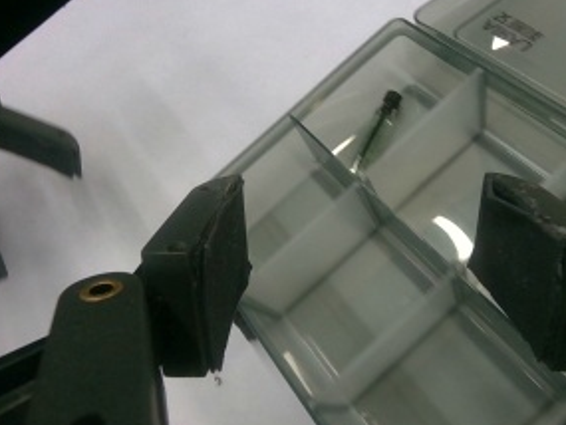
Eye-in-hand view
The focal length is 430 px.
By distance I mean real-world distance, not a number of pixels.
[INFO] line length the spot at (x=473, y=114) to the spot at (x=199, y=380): 6.7 inches
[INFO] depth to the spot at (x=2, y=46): 16.2 inches
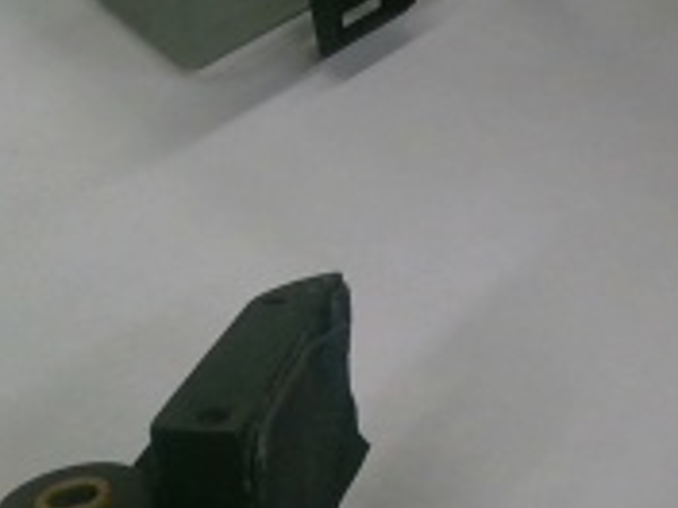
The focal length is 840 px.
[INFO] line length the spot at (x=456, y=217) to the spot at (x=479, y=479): 2.2 inches
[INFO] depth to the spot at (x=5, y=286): 6.0 inches
